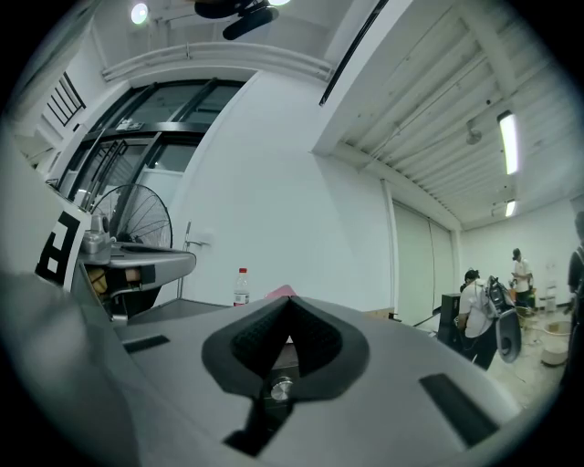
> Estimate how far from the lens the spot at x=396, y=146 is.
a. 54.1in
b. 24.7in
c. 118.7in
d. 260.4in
a
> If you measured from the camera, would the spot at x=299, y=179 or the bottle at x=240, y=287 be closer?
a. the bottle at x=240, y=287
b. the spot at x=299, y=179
a
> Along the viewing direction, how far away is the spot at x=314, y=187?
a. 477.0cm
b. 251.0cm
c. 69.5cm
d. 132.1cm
d
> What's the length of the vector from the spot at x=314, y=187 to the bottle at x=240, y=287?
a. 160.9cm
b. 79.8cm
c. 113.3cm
c
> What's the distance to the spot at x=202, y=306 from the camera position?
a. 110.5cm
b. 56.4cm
b
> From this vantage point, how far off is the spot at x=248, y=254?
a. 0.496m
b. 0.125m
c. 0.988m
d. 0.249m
c
